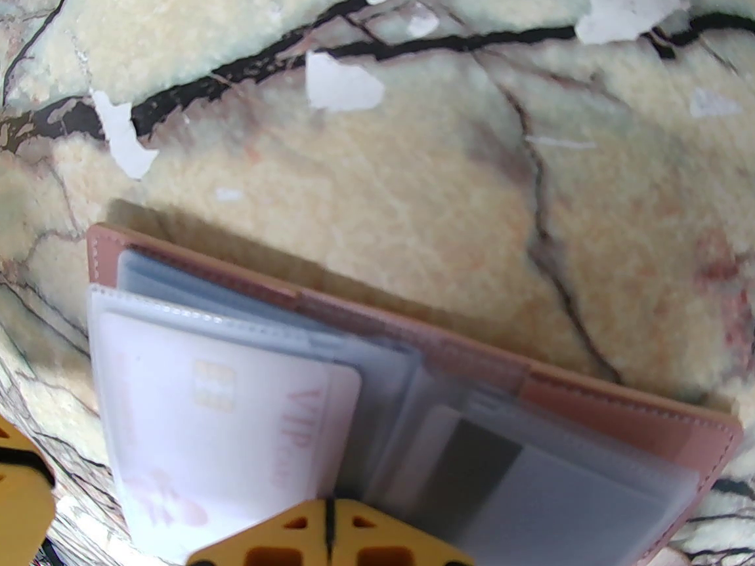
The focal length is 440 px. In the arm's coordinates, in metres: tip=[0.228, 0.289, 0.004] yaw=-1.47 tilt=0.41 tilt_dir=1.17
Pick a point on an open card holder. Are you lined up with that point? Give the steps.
Open card holder: pixel (413, 385)
Going straight down, the gripper lands at: (343, 483)
Offset right in the picture ≈ 0.013 m
Offset up in the picture ≈ 0.031 m
Picture right, in the arm's axes = (cos(yaw), sin(yaw)) = (cos(-1.47), sin(-1.47)) = (0.101, -0.995)
Picture up, in the arm's axes = (-sin(yaw), cos(yaw)) = (0.995, 0.101)
Move = offset right × picture right + offset up × picture up = 0.013 × (0.101, -0.995) + 0.031 × (0.995, 0.101) = (0.032, -0.010) m
New position = tip + move = (0.228, 0.289) + (0.032, -0.010) = (0.260, 0.279) m
Length of the move = √(0.032² + (-0.010)²) = 0.034 m
Lined up (within 0.02 m)? 0.034 ≥ 0.02, so no
